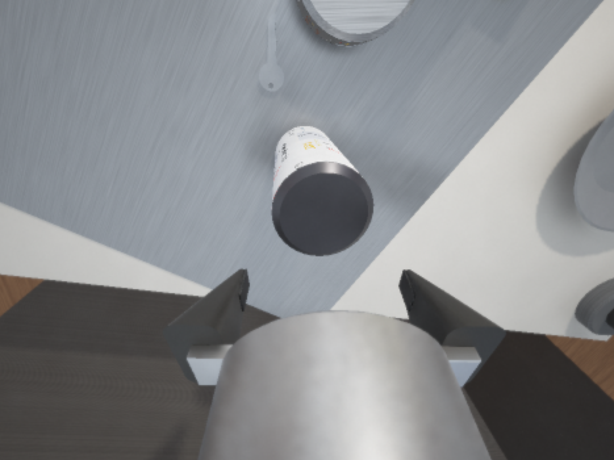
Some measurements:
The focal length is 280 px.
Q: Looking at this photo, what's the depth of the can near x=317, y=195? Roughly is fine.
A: It's about 0.13 m away.
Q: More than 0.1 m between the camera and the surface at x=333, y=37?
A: Yep
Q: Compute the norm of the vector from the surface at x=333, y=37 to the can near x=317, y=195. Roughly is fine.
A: Straight line: 0.13 m.
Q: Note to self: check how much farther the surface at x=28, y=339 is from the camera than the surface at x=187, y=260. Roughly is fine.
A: by 0.26 m
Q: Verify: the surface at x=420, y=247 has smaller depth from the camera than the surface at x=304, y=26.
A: Nope
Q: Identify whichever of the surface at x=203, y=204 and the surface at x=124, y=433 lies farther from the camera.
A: The surface at x=124, y=433 is the more distant one.
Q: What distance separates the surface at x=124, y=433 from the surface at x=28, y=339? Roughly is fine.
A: Somewhere around 0.31 m.
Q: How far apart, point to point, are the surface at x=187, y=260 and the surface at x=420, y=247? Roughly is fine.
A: I'd say 0.26 m.
